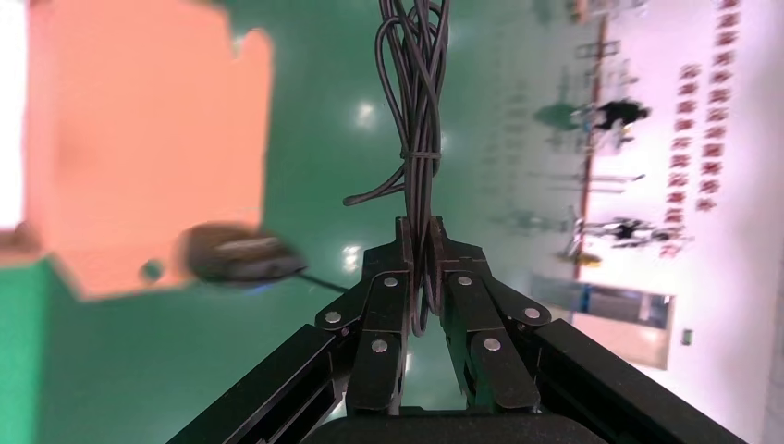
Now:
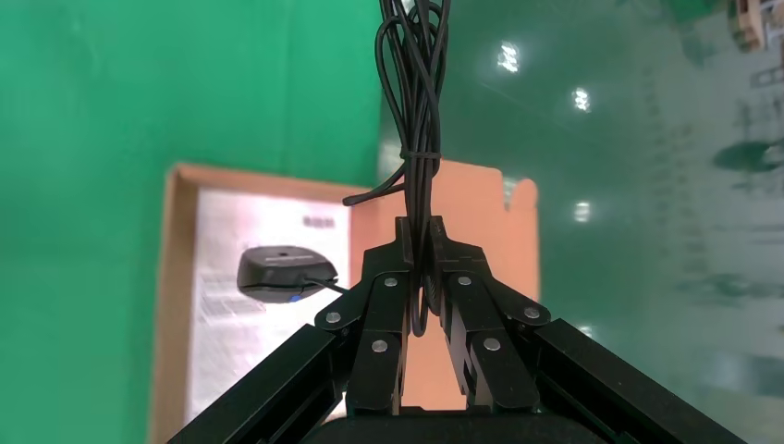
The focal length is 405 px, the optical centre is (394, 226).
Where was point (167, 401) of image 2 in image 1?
out of view
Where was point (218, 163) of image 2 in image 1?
out of view
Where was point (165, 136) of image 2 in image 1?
out of view
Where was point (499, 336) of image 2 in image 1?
on the gripper
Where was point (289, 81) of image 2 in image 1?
out of view
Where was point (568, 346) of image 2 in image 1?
on the gripper
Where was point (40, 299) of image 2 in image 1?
out of view
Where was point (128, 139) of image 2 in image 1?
out of view
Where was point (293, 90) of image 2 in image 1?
out of view
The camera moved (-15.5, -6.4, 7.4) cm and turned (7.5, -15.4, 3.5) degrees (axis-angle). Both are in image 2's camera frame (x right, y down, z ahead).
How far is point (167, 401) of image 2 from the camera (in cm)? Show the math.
In image 1: out of view, so can't triangulate
Depth ≈ 31.0 cm
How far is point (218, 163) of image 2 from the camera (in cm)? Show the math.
In image 1: out of view, so can't triangulate
Depth ≈ 35.3 cm
